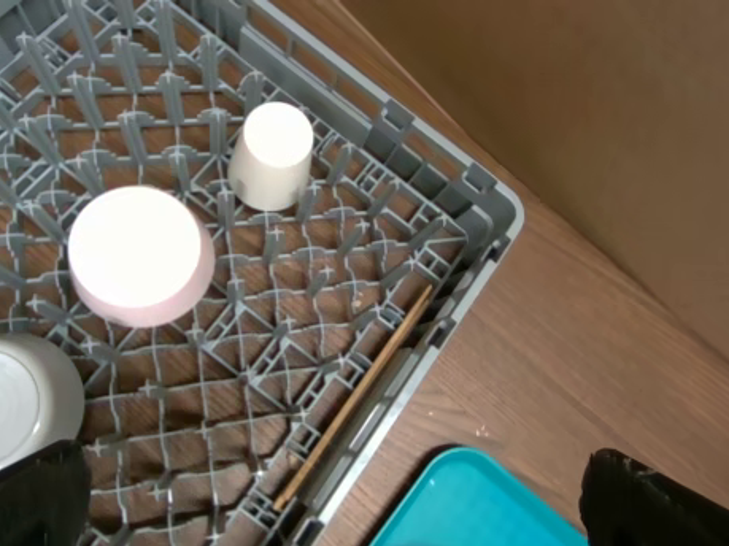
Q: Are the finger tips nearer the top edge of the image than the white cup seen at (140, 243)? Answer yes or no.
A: No
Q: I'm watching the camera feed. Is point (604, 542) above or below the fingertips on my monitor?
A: Below
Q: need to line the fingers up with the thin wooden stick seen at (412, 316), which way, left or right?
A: Right
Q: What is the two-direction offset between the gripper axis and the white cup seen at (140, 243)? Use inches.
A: 6.0 inches left, then 2.9 inches down
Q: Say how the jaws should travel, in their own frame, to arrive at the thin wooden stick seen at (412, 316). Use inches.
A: 2.9 inches right, then 7.0 inches down, then 14.7 inches forward
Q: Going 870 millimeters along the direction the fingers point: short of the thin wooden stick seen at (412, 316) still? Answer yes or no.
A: No
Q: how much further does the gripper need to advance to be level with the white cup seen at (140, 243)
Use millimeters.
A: 304 millimeters
